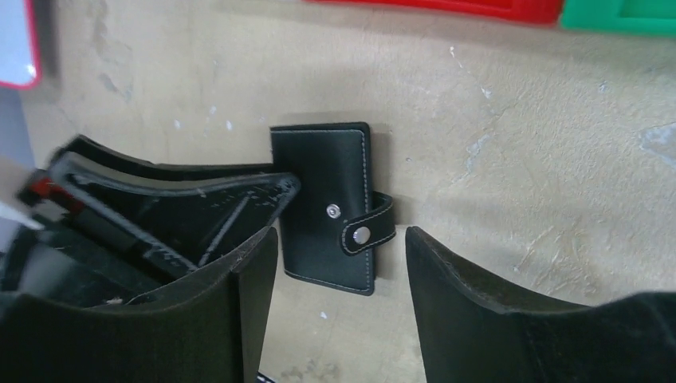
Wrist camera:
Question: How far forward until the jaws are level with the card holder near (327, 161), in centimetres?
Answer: 6.3 centimetres.

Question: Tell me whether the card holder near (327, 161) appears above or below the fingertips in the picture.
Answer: Above.

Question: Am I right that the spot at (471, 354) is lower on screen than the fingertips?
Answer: Yes.

